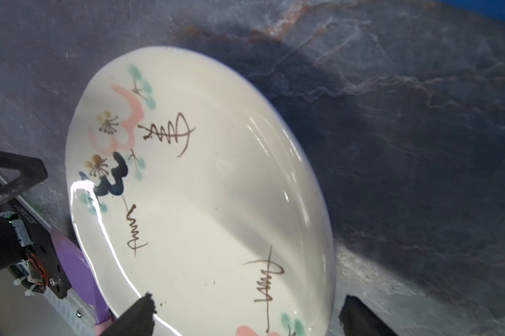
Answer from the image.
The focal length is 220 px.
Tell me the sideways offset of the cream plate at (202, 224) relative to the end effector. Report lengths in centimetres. left by 2.7
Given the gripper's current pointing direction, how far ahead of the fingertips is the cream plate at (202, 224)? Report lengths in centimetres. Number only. 5.1
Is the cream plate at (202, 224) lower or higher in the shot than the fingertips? higher
